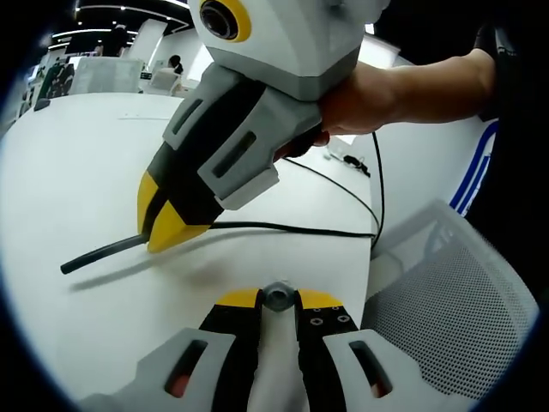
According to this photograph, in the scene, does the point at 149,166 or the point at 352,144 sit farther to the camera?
the point at 352,144

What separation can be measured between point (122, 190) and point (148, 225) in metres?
0.094

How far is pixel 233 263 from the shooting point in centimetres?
14.9

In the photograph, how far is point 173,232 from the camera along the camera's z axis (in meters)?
0.089

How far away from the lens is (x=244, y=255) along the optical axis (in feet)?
0.531

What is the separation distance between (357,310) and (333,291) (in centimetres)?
3.7

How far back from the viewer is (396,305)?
0.565 feet

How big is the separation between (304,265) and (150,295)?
0.495ft

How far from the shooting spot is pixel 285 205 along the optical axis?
0.930ft

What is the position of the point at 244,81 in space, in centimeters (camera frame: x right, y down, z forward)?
(-1.9, -7.0, 8.2)

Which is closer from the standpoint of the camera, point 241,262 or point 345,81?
point 345,81

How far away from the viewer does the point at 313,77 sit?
0.055m

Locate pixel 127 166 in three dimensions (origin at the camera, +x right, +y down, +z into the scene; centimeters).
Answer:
(-19.6, -5.4, 17.3)

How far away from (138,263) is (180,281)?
3.6cm

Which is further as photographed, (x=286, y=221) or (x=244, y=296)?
(x=286, y=221)

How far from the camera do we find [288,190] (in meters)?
0.339

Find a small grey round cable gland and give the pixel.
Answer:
(276, 294)

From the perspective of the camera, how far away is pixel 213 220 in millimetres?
96
